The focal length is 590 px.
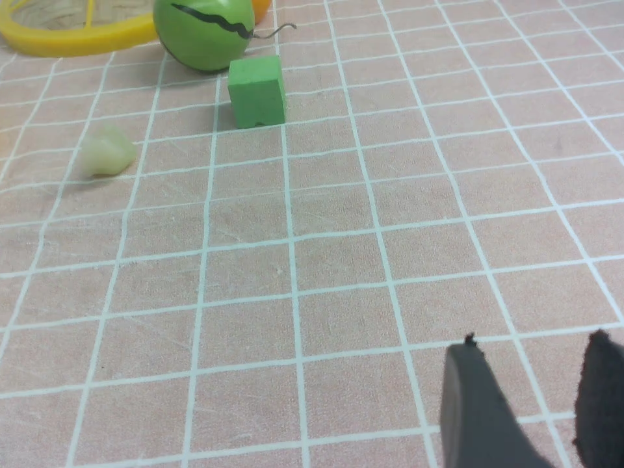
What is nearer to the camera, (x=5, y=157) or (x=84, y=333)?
(x=84, y=333)

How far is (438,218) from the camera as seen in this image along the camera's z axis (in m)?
0.327

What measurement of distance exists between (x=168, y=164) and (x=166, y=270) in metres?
0.099

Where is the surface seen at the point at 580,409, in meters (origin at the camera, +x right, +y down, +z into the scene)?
(0.049, 0.032, 0.109)

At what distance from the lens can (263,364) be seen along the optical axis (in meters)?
0.267

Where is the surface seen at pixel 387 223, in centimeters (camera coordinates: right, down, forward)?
(4.2, -0.6, 32.7)

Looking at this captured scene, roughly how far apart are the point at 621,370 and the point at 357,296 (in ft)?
0.649

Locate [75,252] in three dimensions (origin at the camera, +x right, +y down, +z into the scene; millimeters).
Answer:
(-135, 11, 334)

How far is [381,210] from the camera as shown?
0.336 meters

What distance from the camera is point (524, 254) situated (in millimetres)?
302

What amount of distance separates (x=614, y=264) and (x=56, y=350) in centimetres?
27.4

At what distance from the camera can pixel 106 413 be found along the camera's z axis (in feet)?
0.838

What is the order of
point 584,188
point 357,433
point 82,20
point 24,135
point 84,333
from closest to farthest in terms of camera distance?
point 357,433, point 84,333, point 584,188, point 24,135, point 82,20

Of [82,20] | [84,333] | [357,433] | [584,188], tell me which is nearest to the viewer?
[357,433]

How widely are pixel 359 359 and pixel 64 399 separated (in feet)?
0.439

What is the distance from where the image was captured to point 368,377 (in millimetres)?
257

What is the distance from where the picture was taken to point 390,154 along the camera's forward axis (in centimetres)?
37.4

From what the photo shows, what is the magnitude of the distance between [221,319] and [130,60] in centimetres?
31.0

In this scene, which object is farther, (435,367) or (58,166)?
(58,166)

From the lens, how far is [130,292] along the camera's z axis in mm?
307

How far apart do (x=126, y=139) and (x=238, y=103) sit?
8.1 centimetres

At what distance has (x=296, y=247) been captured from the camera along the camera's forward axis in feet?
1.053

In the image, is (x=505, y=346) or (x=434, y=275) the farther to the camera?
(x=434, y=275)
